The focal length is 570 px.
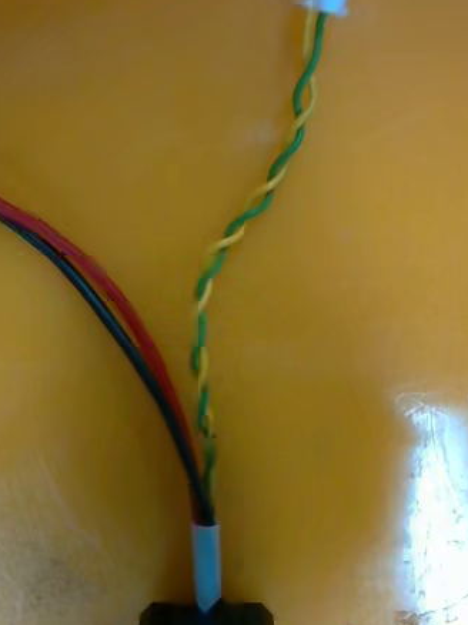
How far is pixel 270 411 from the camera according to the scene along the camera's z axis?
0.088 meters

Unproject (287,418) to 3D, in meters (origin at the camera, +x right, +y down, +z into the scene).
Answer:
(0.008, 0.017, 0.088)

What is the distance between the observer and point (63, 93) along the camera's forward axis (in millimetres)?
78

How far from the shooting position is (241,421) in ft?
0.290

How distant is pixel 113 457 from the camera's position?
0.292 feet

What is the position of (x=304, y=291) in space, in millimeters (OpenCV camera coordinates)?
(10, -3, 85)

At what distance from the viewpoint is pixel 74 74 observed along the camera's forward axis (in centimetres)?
7.7

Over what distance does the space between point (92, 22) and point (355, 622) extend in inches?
4.09

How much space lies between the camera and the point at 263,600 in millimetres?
95

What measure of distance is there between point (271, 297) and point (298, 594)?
0.052 m

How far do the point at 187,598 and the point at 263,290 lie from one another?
5.5 cm

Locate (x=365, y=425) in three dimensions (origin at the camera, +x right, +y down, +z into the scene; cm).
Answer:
(2.1, 1.8, 8.9)

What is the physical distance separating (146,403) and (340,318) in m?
0.033

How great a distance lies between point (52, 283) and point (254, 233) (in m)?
0.031

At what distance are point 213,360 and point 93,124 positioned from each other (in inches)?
1.49

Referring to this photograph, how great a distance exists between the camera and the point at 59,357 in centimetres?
8.5

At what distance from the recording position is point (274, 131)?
0.080 meters

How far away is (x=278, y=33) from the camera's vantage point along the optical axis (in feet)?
0.254
